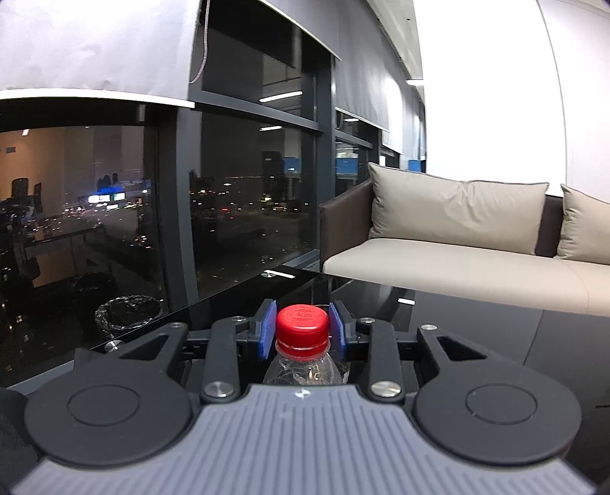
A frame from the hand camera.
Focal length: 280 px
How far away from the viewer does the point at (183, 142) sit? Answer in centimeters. It's about 128 cm away.
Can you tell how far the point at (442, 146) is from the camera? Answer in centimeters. I'd estimate 162 cm.
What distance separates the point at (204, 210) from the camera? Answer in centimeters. Somewhere near 166 cm.
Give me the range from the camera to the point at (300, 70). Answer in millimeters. The camera is 2145 mm from the point at (300, 70).
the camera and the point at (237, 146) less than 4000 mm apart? Yes
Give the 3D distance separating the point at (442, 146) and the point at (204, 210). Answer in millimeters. It comes to 1572 mm.
